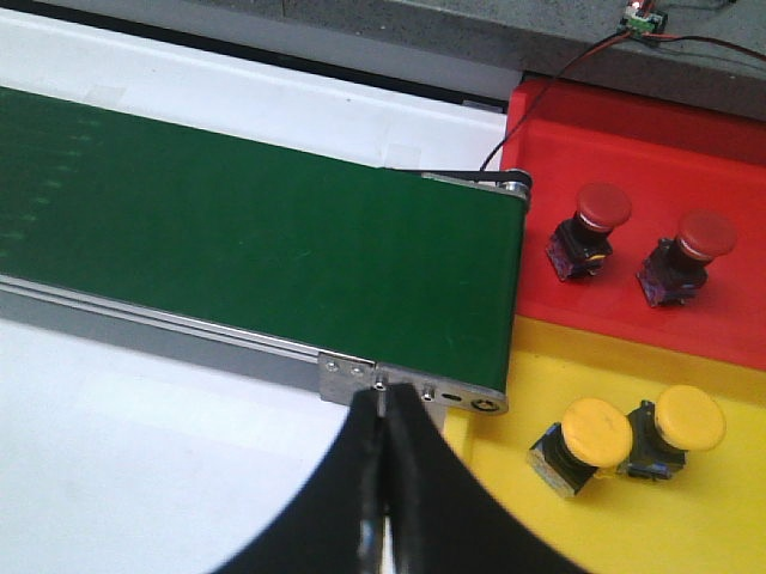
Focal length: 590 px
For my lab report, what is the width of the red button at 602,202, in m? Roughly 0.037 m.
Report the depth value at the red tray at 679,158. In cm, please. I'd say 54.7 cm.
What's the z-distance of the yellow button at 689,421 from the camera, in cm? Looks like 32.9 cm.
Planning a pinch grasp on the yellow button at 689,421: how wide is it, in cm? That'd be about 3.7 cm.
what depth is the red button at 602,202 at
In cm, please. Roughly 41.3 cm from the viewpoint.
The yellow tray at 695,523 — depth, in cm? About 37.2 cm from the camera.
